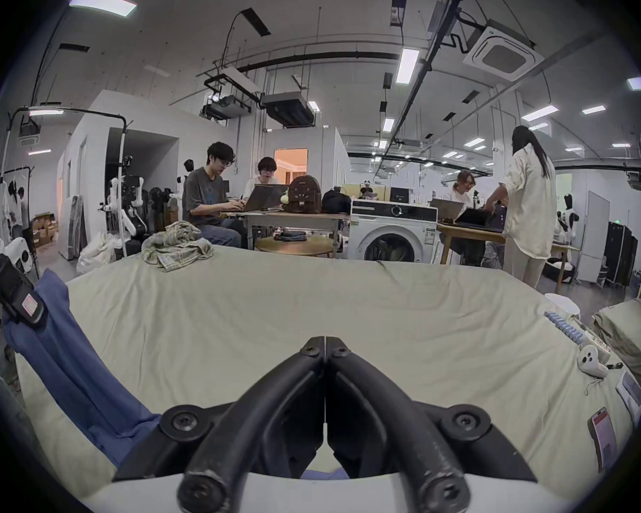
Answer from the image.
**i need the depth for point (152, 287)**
I'd estimate 1.6ft.

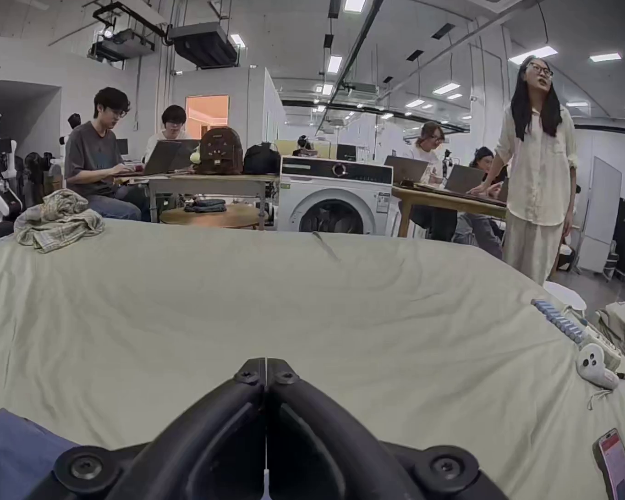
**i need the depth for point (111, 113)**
I'd estimate 3.7ft.

